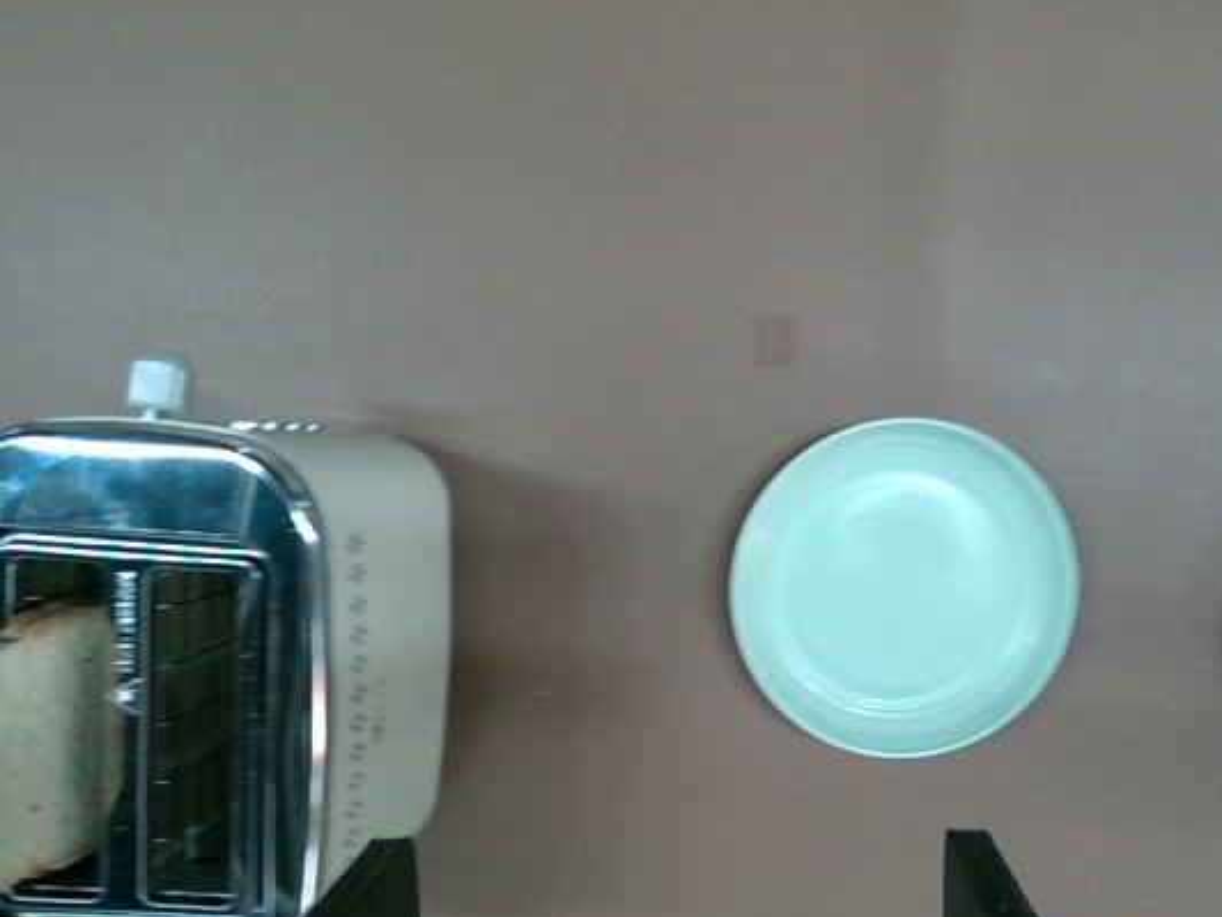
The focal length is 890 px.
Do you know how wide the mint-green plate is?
Approximately 20.3 cm

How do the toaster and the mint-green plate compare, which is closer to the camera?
The toaster

